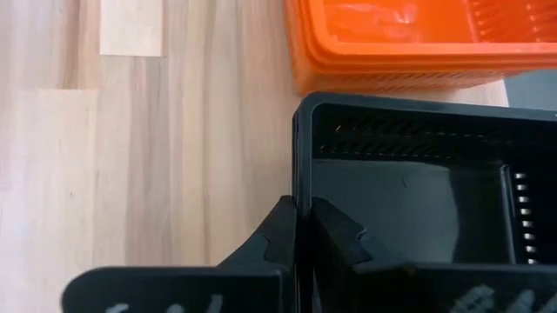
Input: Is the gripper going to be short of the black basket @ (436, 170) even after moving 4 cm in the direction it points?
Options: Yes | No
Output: Yes
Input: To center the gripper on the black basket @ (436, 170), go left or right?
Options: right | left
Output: right
